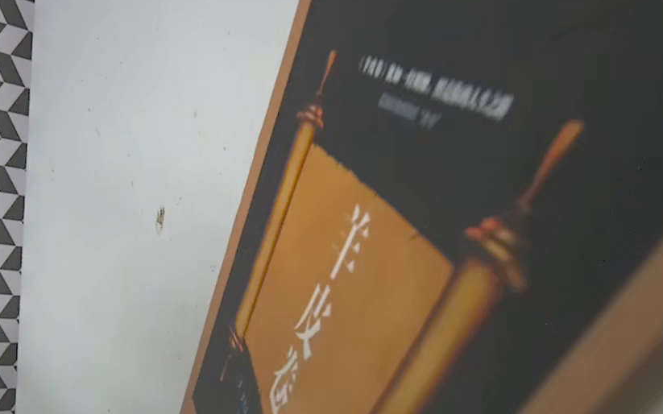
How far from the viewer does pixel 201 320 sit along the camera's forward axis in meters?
0.22

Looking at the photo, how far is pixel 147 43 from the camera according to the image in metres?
0.28

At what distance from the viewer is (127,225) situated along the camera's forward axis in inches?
11.25

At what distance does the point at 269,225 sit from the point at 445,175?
0.07 meters

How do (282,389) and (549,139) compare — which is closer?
(549,139)

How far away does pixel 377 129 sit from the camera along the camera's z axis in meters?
0.14

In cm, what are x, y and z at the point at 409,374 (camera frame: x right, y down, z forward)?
(1.5, 3.1, 11.1)

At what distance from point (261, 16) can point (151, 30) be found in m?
0.10

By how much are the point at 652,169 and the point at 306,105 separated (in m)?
0.10

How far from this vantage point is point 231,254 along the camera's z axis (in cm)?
19.2

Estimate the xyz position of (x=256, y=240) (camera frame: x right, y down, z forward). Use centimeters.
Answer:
(-2.5, 1.0, 17.9)

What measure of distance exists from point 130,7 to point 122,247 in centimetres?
12.1

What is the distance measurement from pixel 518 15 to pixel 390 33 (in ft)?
0.11

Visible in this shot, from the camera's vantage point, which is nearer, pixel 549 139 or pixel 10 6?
pixel 549 139

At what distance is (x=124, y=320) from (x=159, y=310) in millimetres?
46

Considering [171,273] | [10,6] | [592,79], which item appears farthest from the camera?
[10,6]

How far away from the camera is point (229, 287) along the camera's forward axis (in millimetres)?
187

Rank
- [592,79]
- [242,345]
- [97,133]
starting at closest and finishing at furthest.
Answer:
[592,79], [242,345], [97,133]

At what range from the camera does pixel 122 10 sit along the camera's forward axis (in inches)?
12.18

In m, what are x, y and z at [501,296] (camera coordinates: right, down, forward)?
(0.027, 0.015, 0.100)

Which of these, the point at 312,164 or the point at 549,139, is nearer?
the point at 549,139

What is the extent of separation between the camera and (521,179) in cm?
10.5

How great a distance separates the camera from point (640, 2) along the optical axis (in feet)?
0.33
